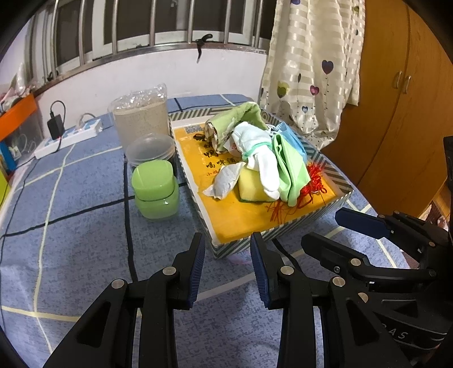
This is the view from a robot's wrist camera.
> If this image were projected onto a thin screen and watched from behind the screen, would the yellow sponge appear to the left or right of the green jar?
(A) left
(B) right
A
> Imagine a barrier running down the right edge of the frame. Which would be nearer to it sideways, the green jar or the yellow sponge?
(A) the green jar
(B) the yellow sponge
B
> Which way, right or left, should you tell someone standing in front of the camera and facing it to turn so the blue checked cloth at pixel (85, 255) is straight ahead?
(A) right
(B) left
A
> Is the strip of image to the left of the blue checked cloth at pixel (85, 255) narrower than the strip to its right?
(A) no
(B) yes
B
